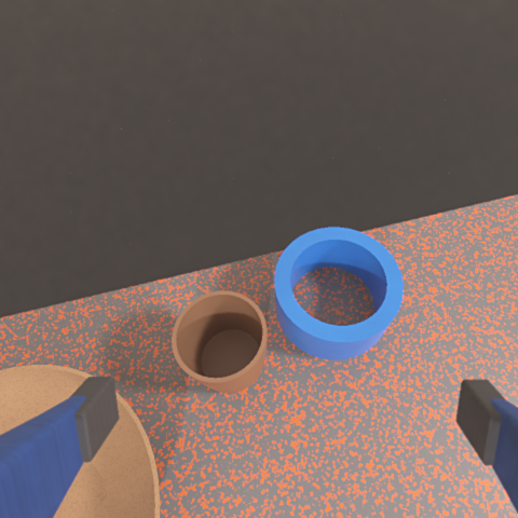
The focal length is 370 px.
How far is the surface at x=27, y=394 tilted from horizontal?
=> approximately 49°
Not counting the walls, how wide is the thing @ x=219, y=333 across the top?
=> approximately 5.9 cm
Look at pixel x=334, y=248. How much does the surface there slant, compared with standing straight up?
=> approximately 0°
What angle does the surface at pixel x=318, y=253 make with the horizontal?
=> approximately 90°
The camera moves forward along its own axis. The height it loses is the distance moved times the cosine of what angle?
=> approximately 31°
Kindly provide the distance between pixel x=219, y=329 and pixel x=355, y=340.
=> approximately 11.6 cm
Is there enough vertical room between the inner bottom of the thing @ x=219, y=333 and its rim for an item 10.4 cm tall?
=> no
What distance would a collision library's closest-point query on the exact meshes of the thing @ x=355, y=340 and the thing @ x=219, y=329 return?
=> approximately 1.8 cm
